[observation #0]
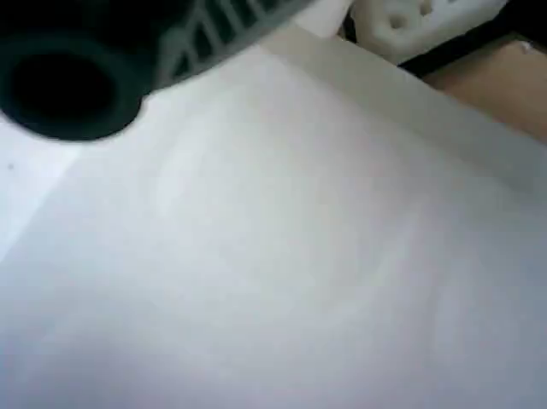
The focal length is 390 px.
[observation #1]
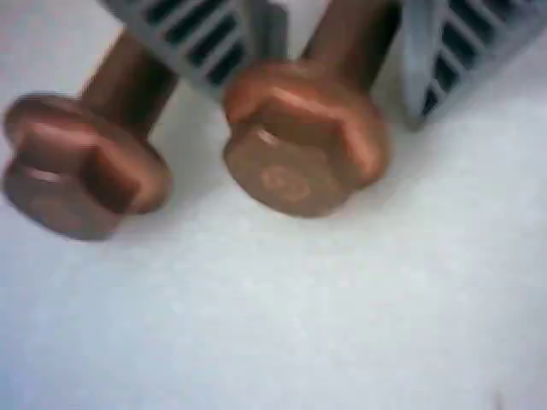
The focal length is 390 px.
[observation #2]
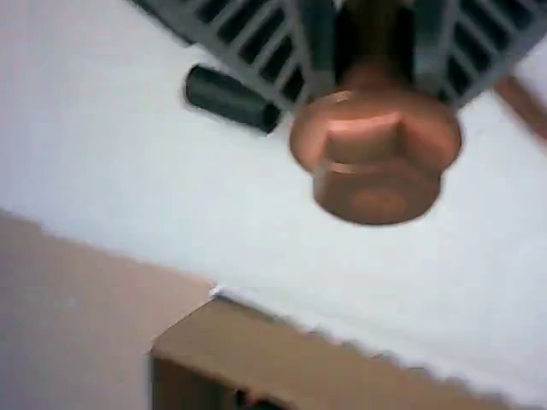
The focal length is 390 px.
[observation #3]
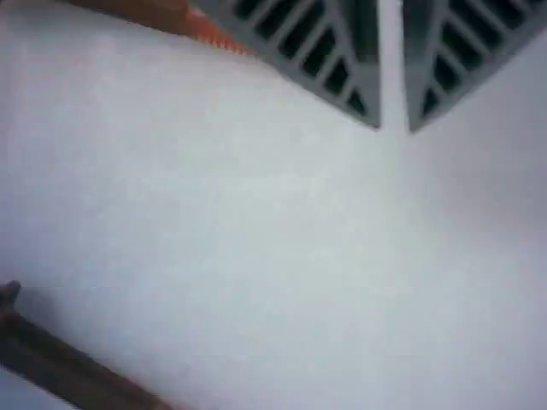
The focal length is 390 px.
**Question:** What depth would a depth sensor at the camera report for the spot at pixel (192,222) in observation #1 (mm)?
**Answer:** About 122 millimetres from the camera.

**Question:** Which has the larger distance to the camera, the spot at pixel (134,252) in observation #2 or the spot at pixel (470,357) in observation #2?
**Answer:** The spot at pixel (470,357) in observation #2 is more distant.

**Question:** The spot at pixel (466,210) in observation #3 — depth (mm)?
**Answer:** Roughly 179 millimetres.

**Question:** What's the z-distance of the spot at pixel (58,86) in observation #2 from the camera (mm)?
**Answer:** 254 millimetres.

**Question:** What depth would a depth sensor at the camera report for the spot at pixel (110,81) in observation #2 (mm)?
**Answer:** Looks like 270 millimetres.

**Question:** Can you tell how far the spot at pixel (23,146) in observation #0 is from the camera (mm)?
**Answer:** Somewhere near 190 millimetres.

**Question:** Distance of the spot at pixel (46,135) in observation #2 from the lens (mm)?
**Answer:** Looks like 242 millimetres.

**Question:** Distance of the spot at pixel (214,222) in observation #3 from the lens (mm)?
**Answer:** Somewhere near 182 millimetres.

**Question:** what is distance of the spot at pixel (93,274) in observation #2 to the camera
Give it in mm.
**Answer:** The spot at pixel (93,274) in observation #2 sits about 234 millimetres away.

